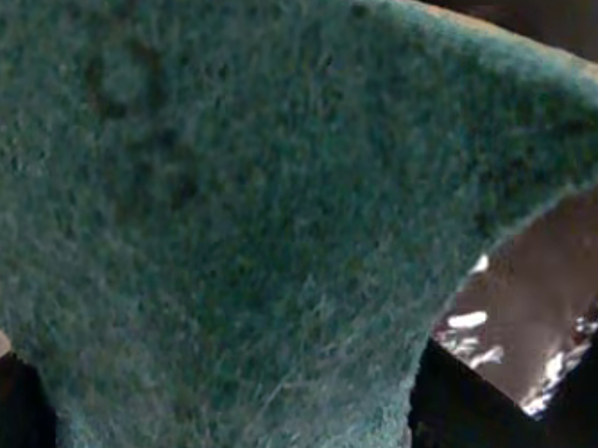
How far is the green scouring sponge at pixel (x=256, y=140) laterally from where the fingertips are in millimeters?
Right: 4 millimetres.
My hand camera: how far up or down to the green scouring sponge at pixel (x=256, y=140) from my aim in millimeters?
Up: 47 millimetres.
